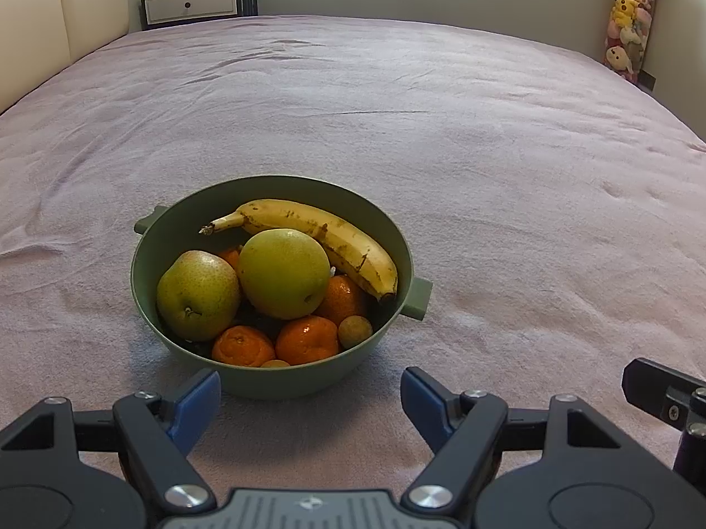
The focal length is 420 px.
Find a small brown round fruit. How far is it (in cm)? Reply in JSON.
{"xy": [355, 328], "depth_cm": 29.0}
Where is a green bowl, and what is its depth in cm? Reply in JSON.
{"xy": [169, 230], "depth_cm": 31.8}
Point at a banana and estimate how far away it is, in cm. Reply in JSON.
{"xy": [352, 250], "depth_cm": 31.1}
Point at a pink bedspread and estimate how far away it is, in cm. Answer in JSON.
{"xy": [578, 235], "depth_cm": 40.9}
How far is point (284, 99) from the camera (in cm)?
69.0
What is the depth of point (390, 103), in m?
0.675
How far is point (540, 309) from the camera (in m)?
0.338
